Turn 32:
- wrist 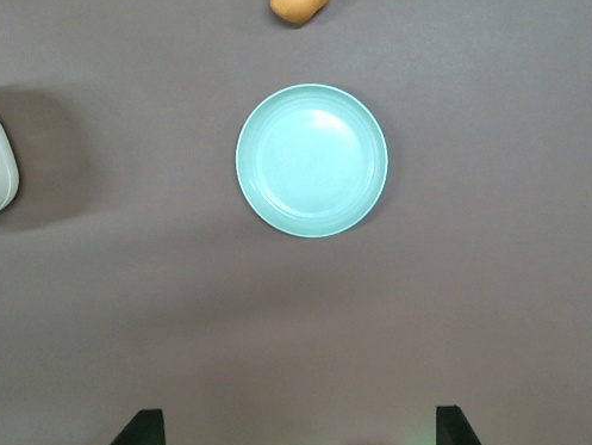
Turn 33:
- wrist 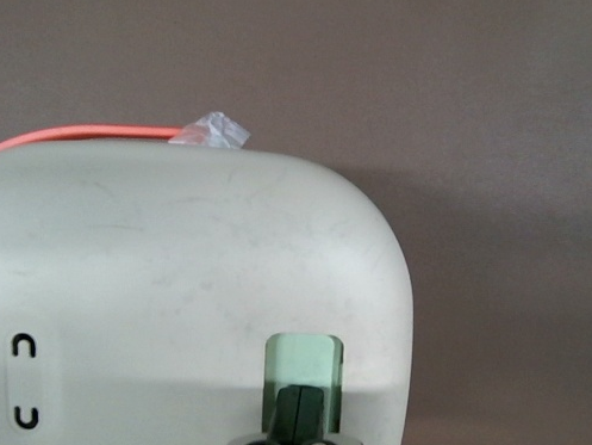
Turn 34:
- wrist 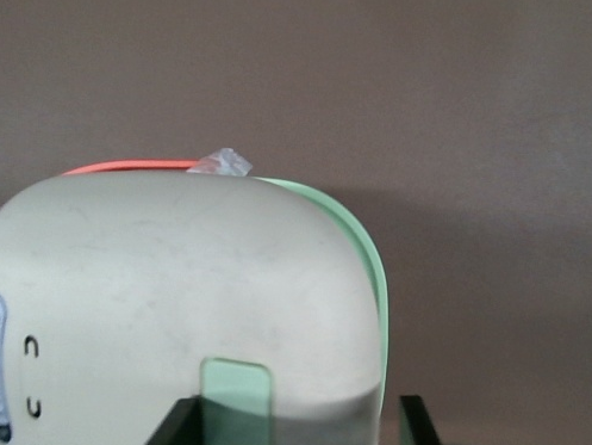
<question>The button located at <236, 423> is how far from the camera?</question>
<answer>0.140 m.</answer>
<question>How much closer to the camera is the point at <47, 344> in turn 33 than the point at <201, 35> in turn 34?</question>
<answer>0.219 m.</answer>
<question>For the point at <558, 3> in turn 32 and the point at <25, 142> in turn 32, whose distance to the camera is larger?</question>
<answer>The point at <25, 142> in turn 32.</answer>
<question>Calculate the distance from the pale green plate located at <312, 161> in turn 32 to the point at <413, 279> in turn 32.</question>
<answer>0.221 m.</answer>
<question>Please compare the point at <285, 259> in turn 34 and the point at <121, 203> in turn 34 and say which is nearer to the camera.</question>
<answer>The point at <285, 259> in turn 34.</answer>
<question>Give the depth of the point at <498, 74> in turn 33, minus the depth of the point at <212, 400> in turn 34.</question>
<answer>0.169 m.</answer>
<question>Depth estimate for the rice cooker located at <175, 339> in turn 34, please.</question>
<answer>0.145 m.</answer>
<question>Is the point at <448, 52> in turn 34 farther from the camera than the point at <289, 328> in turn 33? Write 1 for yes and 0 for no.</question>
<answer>1</answer>
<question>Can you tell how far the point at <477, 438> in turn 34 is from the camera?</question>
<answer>0.370 m.</answer>
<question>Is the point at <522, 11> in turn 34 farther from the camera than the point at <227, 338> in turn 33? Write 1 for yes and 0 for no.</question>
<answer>1</answer>
